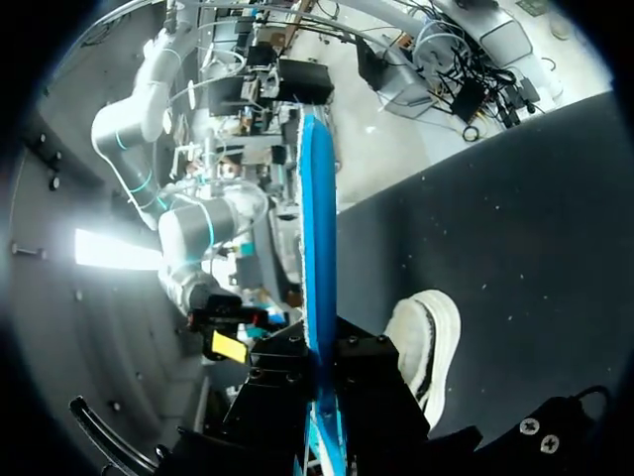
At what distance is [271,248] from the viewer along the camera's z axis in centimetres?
131.0

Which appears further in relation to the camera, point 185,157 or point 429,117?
point 185,157

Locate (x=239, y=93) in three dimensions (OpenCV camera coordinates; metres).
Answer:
(-0.810, -1.453, 1.529)

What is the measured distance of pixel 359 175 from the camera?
1.52m

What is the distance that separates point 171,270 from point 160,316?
15.288 ft

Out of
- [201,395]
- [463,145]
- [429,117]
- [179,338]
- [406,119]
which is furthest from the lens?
[179,338]

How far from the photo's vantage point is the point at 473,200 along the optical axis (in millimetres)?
165

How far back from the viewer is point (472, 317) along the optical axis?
0.17m

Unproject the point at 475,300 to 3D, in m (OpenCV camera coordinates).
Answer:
(0.160, 0.060, 0.172)

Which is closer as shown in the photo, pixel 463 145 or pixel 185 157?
pixel 463 145

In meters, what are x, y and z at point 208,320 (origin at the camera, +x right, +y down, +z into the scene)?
(-0.149, 0.100, 0.231)

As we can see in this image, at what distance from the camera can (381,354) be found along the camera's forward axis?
73mm

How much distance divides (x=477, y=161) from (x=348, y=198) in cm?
158.7

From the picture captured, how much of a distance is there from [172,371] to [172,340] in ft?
2.53

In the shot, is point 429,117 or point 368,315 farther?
point 429,117

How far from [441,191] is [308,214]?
0.654 feet

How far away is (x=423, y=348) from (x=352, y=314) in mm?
252

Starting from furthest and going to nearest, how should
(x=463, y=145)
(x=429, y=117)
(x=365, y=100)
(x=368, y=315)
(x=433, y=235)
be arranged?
1. (x=365, y=100)
2. (x=429, y=117)
3. (x=463, y=145)
4. (x=368, y=315)
5. (x=433, y=235)

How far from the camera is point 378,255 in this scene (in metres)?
0.32

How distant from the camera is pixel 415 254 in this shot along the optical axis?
251mm

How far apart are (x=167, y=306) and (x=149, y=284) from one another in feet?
2.85

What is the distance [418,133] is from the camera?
88.4 cm

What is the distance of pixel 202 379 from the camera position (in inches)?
155.38
